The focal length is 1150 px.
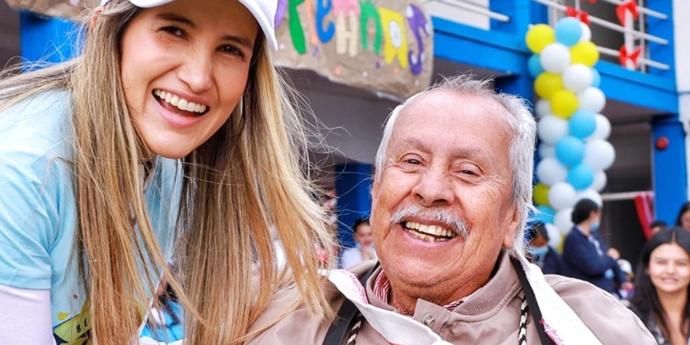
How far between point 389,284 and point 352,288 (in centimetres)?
14

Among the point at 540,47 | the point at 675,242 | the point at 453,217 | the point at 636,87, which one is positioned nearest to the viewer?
the point at 453,217

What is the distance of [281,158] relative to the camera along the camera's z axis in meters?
2.02

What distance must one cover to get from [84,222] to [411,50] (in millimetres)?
7291

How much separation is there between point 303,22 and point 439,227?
5613mm

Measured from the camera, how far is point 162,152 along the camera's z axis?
5.85ft

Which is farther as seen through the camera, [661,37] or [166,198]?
[661,37]

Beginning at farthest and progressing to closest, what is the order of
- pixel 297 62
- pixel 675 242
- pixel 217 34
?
pixel 297 62, pixel 675 242, pixel 217 34

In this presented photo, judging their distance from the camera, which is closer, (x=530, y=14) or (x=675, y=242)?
(x=675, y=242)

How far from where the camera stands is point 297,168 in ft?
6.94

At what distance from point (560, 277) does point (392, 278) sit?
1.12ft

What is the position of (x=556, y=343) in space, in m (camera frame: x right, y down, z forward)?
(0.36, 0.29, 1.97)

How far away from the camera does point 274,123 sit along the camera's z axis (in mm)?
2023

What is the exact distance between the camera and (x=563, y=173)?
402 inches

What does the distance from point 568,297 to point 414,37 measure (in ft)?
22.5

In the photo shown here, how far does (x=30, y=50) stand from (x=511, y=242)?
195 inches

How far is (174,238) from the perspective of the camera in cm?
203

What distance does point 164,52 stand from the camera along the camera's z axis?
1.78 meters

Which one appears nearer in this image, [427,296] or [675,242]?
[427,296]

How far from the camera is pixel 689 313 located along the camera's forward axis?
5.16 m

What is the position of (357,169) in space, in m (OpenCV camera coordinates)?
(0.14, -0.03, 12.63)

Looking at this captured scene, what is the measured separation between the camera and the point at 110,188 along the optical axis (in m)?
1.69

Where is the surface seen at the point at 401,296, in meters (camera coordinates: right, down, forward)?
(0.11, 0.24, 2.21)
